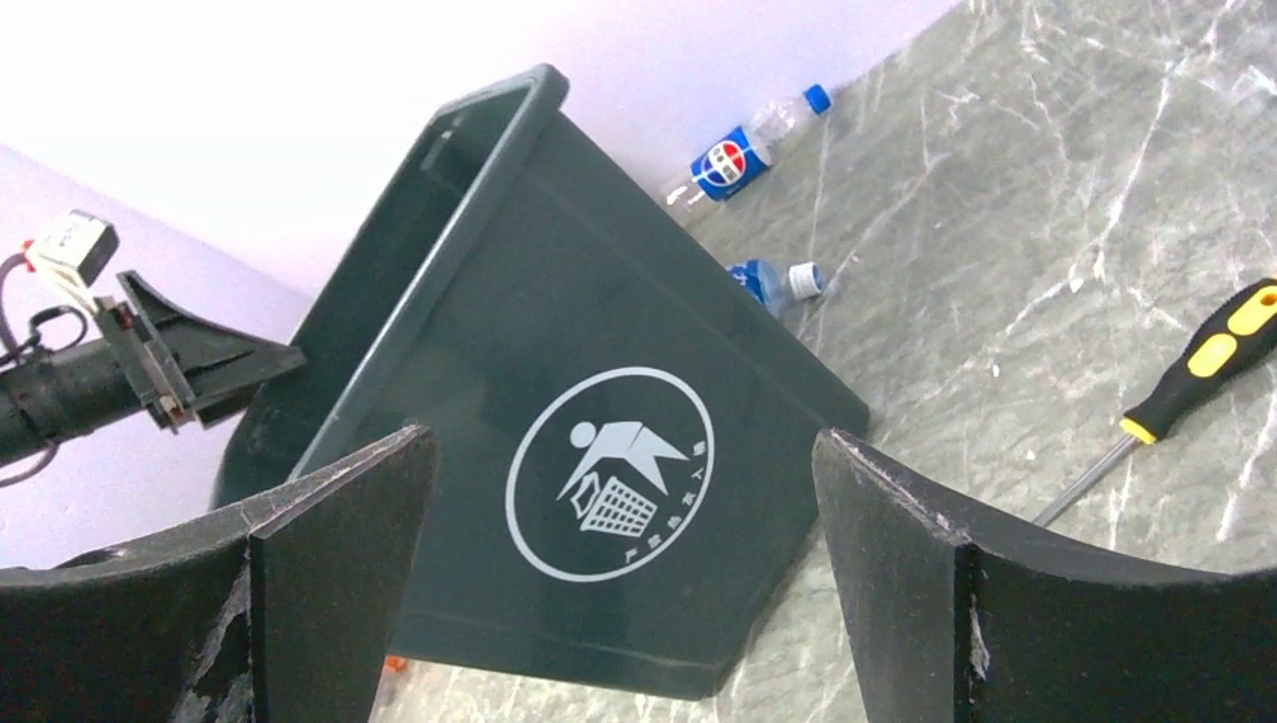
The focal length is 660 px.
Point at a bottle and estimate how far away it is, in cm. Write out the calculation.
Position in the image: (759, 139)
Endpoints: (732, 132), (763, 172)
Span in pixels = sqrt((763 - 732)^2 + (172 - 132)^2) = 51 px
Actual span ≈ 5.8 cm
Depth = focal length * actual span / span in pixels = 660 * 5.8 / 51 = 75.1 cm
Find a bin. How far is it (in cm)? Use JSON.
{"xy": [529, 323], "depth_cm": 31.2}
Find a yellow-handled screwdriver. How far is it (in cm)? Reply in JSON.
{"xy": [1235, 339], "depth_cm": 32.7}
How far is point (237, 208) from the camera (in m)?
0.932
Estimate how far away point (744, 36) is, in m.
0.704
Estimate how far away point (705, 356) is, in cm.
37.8
